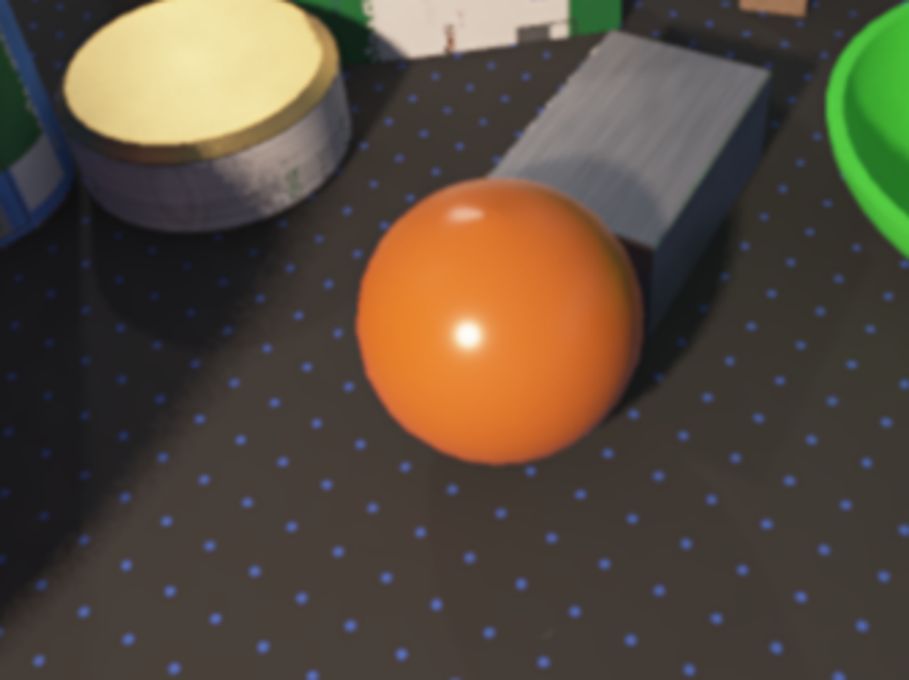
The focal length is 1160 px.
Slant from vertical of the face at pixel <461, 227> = 79 deg
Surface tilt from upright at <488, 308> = 53 deg
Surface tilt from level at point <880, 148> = 45 deg
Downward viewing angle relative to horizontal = 48 deg
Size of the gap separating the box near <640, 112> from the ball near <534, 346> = 0.4 centimeters
